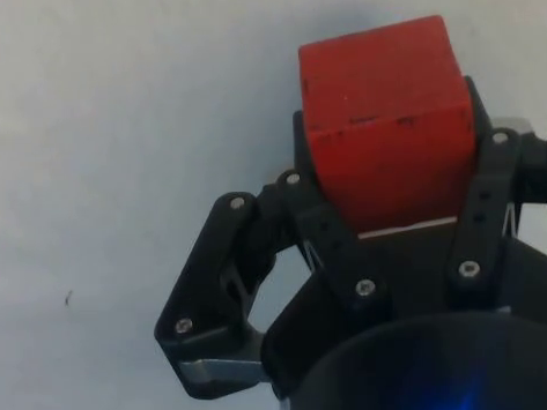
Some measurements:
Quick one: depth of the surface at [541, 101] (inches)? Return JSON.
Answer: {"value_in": 13.1}
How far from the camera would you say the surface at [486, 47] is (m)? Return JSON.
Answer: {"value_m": 0.315}
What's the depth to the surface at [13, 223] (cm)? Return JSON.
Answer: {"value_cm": 39.7}
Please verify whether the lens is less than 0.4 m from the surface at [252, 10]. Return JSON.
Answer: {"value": true}
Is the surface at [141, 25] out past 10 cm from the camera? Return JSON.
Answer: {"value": true}
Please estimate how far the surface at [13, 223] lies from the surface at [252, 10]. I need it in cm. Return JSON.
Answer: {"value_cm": 18.7}
